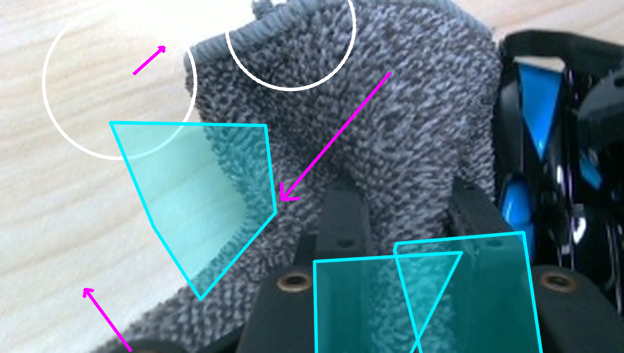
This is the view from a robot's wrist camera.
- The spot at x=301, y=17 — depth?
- approx. 0.083 m
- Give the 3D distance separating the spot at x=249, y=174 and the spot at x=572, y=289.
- approx. 0.065 m
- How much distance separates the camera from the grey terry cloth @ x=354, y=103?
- approx. 0.081 m
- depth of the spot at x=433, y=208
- approx. 0.077 m
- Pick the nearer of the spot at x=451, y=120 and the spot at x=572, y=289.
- the spot at x=572, y=289
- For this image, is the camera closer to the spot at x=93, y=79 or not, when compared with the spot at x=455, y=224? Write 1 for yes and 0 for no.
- 0
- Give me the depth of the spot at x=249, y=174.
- approx. 0.096 m
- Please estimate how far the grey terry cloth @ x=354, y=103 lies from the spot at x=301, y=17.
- approx. 0.019 m
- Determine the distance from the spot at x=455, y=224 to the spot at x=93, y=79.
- approx. 0.120 m
